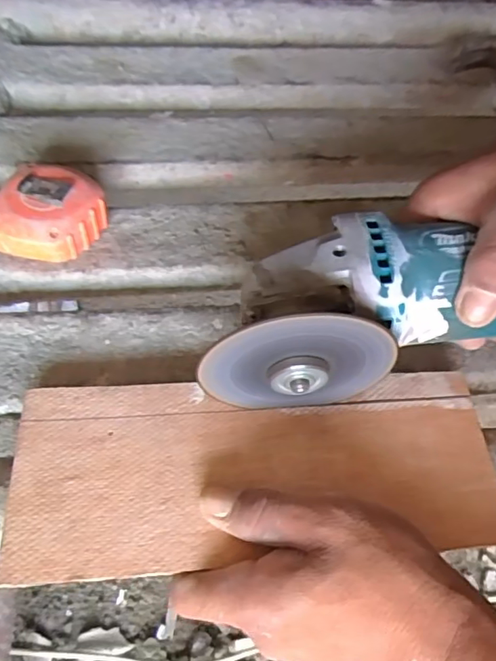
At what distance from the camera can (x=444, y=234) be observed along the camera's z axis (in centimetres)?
26.3

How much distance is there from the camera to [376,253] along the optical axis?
0.837 feet

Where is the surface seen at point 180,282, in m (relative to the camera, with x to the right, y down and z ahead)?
(-0.046, -0.033, 0.372)

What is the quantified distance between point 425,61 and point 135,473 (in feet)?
1.558

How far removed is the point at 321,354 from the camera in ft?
0.819

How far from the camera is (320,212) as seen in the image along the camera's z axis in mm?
411

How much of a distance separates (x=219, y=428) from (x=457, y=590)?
13.7cm

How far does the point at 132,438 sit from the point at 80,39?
1.475ft

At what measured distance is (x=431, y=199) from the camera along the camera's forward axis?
28.1 centimetres

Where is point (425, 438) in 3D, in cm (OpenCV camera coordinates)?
(9.9, 6.0, 29.2)

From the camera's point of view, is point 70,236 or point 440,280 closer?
point 440,280

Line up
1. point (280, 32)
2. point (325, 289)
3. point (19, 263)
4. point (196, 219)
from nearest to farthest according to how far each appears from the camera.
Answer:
1. point (325, 289)
2. point (19, 263)
3. point (196, 219)
4. point (280, 32)

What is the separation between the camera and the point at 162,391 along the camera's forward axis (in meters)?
0.299

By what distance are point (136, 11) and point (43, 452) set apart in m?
0.457

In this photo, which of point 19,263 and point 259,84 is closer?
point 19,263

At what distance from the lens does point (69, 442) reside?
27.8 centimetres

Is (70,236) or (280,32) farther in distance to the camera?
(280,32)

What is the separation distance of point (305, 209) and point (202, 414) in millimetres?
193

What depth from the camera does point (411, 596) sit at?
0.709 ft

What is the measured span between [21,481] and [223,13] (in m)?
0.489

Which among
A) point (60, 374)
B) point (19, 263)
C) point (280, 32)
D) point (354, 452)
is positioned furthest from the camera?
point (280, 32)

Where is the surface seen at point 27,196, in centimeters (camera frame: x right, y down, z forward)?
(-14.1, -8.5, 34.8)

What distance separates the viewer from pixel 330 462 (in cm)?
28.0
